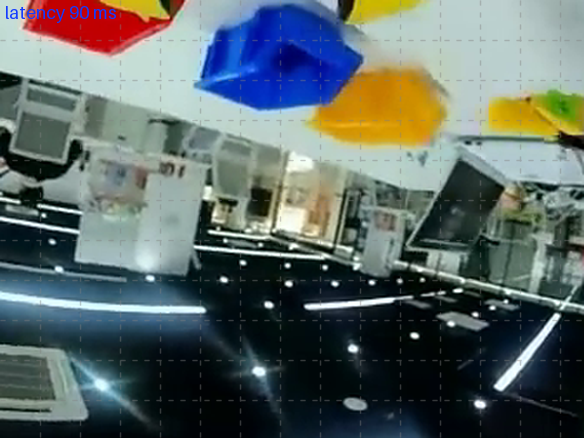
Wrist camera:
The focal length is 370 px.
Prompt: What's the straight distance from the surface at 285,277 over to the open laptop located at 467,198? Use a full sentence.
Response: The segment joining the surface at 285,277 and the open laptop located at 467,198 has a length of 4.19 meters.

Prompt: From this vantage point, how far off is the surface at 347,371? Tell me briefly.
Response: The surface at 347,371 sits 3.76 meters from the camera.

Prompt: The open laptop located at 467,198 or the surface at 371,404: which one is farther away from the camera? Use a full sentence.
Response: Ranking the open laptop located at 467,198 and the surface at 371,404 by depth, the farther comes out as the surface at 371,404.

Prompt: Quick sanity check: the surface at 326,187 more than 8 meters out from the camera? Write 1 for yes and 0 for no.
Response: 0

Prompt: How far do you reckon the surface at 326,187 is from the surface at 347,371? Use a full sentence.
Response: The 3D distance between the surface at 326,187 and the surface at 347,371 comes to 2.31 meters.

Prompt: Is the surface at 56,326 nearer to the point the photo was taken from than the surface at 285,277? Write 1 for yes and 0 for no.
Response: 1

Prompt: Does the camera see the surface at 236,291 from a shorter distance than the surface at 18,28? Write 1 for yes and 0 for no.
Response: 0

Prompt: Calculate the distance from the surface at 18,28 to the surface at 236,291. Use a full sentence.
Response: Taking depth into account, the surface at 18,28 and the surface at 236,291 are 4.50 meters apart.

